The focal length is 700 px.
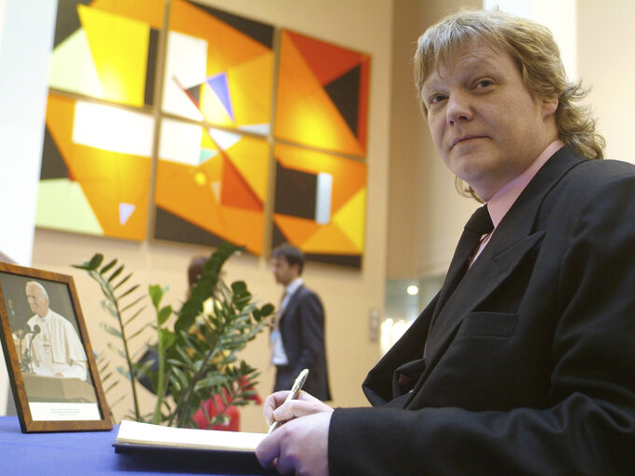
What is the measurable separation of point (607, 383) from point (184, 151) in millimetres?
5873

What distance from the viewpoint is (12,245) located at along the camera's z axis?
358 centimetres

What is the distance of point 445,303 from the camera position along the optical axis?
1319 mm

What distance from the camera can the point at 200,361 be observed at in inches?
103

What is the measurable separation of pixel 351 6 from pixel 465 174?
272 inches

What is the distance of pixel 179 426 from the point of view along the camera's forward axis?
253cm

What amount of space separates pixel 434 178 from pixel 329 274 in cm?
168

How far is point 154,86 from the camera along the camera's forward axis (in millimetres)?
6406

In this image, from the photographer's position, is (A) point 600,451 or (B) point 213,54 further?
(B) point 213,54

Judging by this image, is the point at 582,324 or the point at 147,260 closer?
the point at 582,324

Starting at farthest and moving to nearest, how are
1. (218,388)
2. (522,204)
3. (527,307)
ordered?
(218,388) → (522,204) → (527,307)

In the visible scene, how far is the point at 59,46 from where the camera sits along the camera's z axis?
5.95 metres

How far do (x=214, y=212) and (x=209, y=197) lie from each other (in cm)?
14

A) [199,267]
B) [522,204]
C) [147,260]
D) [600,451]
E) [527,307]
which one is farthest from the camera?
[147,260]

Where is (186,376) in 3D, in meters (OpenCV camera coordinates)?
(-0.50, 0.52, 2.64)

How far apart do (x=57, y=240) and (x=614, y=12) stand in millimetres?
4410

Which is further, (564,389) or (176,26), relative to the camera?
(176,26)

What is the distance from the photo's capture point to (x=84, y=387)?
1677 millimetres

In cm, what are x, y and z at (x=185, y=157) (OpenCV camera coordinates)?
(-122, -74, 644)

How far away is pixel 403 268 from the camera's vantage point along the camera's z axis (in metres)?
7.94

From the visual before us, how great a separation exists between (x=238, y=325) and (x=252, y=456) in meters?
1.67

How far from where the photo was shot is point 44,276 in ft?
5.59

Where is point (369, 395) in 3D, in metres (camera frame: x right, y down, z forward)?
(0.11, 0.33, 1.45)
